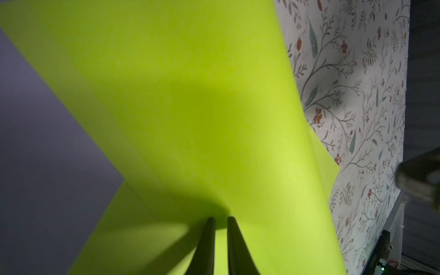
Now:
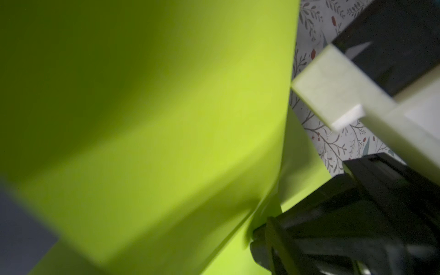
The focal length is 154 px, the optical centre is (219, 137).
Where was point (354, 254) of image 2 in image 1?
out of view
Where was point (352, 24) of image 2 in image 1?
moved
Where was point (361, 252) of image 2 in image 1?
out of view
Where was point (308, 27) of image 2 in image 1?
[292, 12]
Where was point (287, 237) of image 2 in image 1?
moved
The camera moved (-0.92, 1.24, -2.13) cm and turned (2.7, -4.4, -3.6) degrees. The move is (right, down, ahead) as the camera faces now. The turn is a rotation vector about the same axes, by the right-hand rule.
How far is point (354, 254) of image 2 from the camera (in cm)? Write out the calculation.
Match in image 1: out of view, so can't triangulate
Depth ≈ 6.8 cm
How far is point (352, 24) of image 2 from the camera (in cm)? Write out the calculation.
Match in image 1: it moved, so can't triangulate
Depth ≈ 5.4 cm
